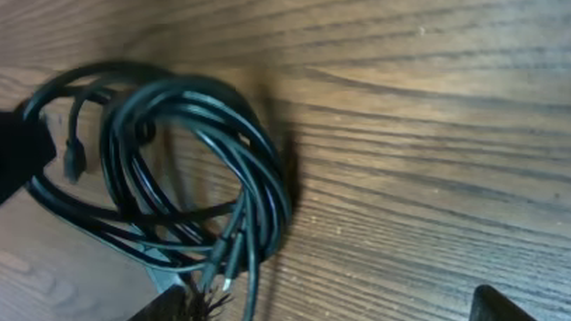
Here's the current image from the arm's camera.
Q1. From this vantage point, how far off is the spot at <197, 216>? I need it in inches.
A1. It's roughly 9.1 in from the lens.

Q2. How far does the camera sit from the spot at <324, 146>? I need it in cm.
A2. Somewhere near 18.5 cm.

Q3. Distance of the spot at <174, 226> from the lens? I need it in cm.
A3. 23.7 cm from the camera.

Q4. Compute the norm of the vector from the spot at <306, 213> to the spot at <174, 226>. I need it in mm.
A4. Estimated: 74 mm.

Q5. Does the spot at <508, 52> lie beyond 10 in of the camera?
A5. no

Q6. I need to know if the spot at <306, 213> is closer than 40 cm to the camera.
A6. yes

